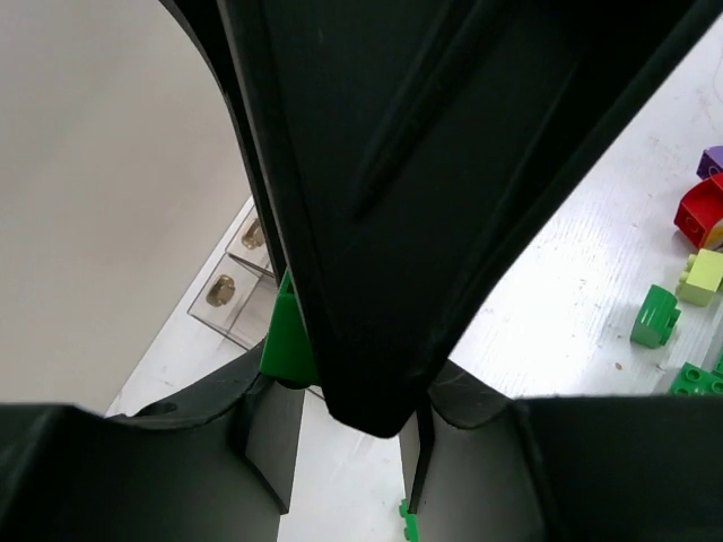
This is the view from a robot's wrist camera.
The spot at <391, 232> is 34.4 centimeters above the tabletop.
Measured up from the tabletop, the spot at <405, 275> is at 33.9 centimeters.
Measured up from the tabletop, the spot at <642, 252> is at 0.0 centimeters.
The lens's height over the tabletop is 39.5 centimeters.
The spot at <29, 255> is 18.3 centimeters above the tabletop.
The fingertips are 26.8 centimeters off the tabletop.
